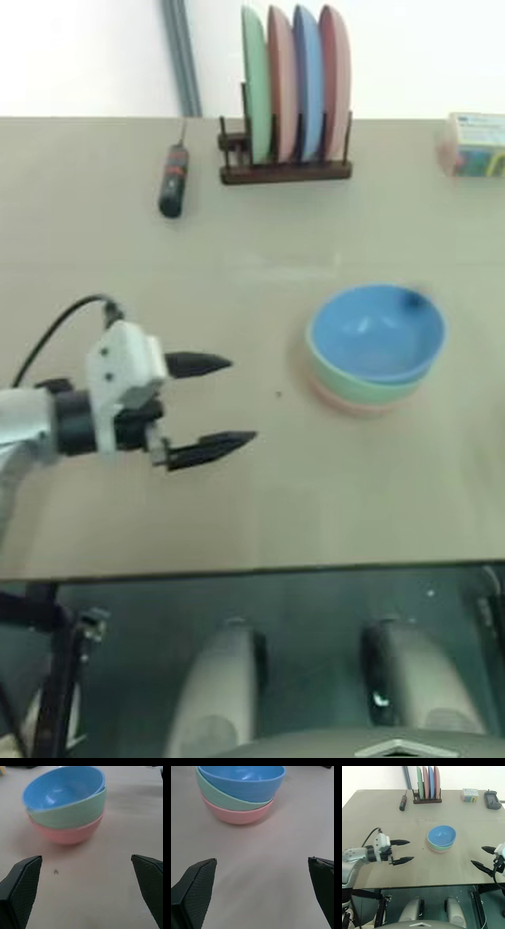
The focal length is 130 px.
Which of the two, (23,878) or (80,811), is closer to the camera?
(23,878)

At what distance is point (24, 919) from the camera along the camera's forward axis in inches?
2.61

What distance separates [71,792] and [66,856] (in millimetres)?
130

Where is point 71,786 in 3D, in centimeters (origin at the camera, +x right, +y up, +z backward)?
(-2.0, 12.0, -26.3)

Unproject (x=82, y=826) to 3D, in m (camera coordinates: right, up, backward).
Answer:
(0.001, 0.029, -0.188)

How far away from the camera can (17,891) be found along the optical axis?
60 millimetres

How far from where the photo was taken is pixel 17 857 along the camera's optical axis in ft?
0.754

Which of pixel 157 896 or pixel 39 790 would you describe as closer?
pixel 157 896

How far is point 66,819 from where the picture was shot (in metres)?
0.174

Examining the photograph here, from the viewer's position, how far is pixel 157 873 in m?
0.072

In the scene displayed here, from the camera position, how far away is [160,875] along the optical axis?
70mm

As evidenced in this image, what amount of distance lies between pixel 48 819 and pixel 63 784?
0.409ft

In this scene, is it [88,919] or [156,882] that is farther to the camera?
[88,919]

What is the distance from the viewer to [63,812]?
6.53 inches

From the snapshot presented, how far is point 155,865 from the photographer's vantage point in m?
0.075

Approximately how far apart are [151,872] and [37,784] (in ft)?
0.795

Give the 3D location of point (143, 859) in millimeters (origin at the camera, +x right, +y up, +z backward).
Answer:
(41, -8, -90)

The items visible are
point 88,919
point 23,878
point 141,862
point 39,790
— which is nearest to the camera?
point 23,878

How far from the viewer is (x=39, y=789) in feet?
0.811

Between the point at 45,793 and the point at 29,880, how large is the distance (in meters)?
0.224

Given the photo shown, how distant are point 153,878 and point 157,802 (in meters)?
0.306

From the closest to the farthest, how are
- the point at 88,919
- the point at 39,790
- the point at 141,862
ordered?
the point at 141,862, the point at 88,919, the point at 39,790

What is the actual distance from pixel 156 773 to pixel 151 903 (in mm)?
505
